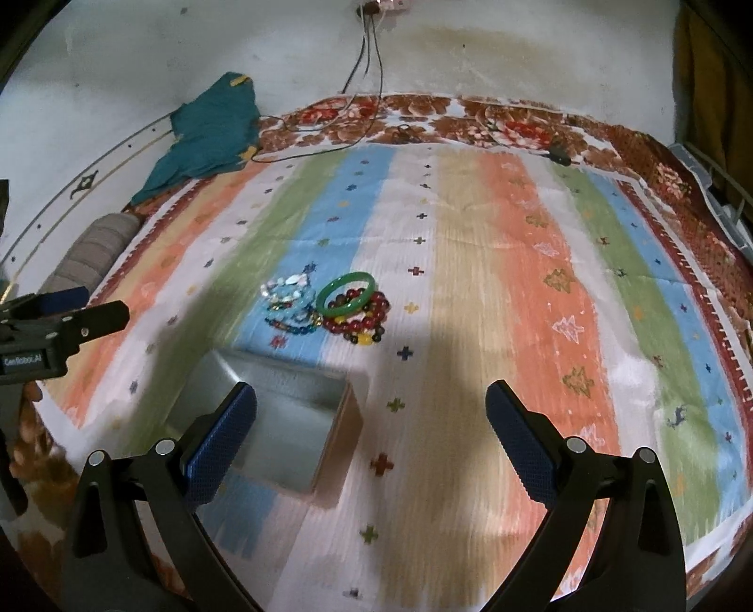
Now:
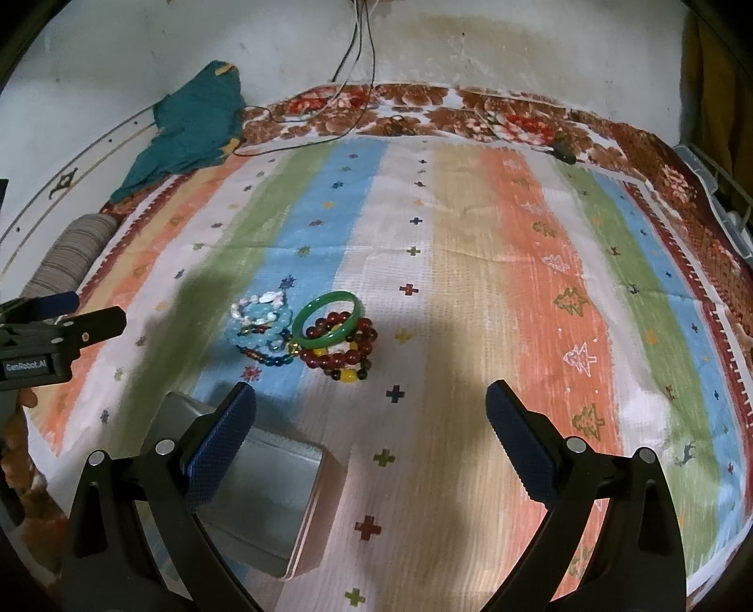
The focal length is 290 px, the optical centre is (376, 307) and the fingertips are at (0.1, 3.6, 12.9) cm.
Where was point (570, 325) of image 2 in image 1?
[558, 300]
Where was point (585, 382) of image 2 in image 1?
[574, 348]
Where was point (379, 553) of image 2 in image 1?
[392, 487]
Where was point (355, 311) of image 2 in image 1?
[370, 287]
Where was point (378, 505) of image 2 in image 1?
[390, 445]
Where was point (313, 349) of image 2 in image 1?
[334, 317]
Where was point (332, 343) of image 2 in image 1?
[351, 312]
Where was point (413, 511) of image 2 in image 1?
[422, 450]
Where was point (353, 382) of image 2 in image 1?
[368, 345]
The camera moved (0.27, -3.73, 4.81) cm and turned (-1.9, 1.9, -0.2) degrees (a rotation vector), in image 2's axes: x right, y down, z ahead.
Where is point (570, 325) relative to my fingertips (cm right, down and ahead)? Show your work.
Same point in image 1: (558, 300)
Lens distortion: too large to triangulate
Estimated depth ≈ 26.2 cm
Right of the camera ≈ 21.0 cm
Down from the camera ≈ 2.0 cm
From the fingertips = (right, down, depth) − fingertips = (21.0, 2.0, 26.2) − (0.1, 3.6, 12.9) = (20.9, -1.6, 13.3) cm
Between the fingers? no
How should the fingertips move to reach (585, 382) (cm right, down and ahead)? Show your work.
Same point in image 1: (574, 348)
Lens distortion: too large to triangulate
Estimated depth ≈ 22.2 cm
Right of the camera ≈ 20.5 cm
Down from the camera ≈ 7.4 cm
From the fingertips = (right, down, depth) − fingertips = (20.5, 7.4, 22.2) − (0.1, 3.6, 12.9) = (20.4, 3.8, 9.3) cm
Between the fingers? no
